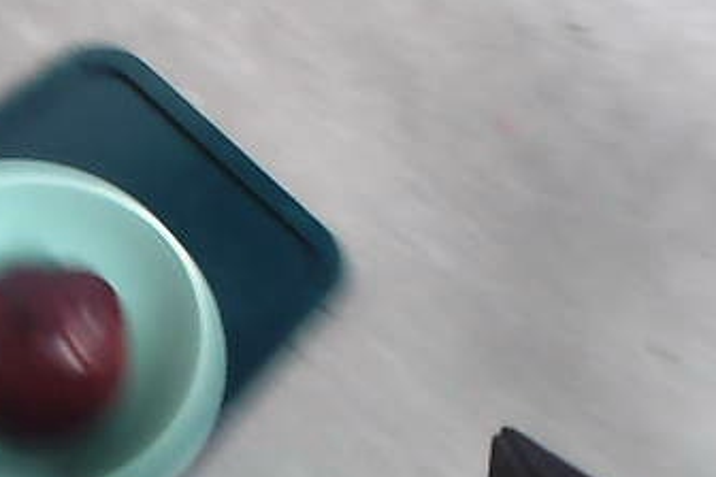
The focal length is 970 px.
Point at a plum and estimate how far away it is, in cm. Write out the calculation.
Position in the image: (39, 348)
Edges: (36, 267), (36, 439)
Size in the image = 439 - 267 = 172 px
Actual size ≈ 5.9 cm
Distance = focal length · actual size / size in the image = 970 · 5.9 / 172 = 33.3 cm
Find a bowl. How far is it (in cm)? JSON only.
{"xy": [167, 252], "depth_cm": 35.3}
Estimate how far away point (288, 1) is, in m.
0.506
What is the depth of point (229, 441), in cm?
38.1
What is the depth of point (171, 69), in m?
0.462
